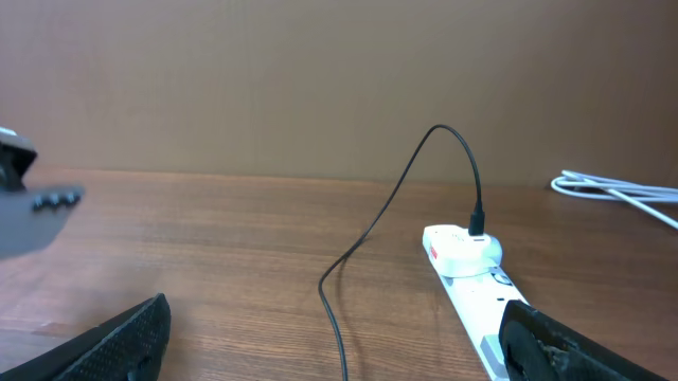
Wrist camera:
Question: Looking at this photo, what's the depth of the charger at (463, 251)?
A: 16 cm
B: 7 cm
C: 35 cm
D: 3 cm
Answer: C: 35 cm

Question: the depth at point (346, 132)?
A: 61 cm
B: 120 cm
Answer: A: 61 cm

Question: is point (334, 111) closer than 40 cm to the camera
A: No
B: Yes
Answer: A: No

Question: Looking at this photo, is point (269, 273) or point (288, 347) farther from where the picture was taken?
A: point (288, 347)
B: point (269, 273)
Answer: B: point (269, 273)

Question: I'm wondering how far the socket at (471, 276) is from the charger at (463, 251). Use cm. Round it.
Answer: 3 cm

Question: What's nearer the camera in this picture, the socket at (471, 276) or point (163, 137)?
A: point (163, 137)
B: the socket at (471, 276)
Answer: B: the socket at (471, 276)

